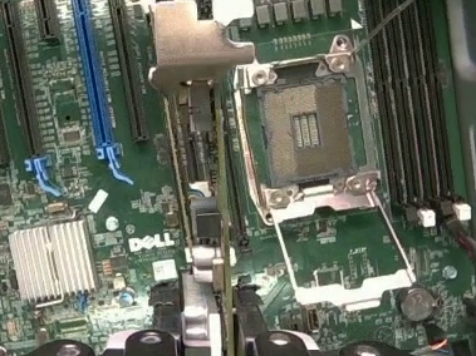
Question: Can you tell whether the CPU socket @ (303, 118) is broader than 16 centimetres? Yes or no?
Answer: no

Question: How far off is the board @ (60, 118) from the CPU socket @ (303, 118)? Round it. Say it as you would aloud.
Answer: fourteen centimetres

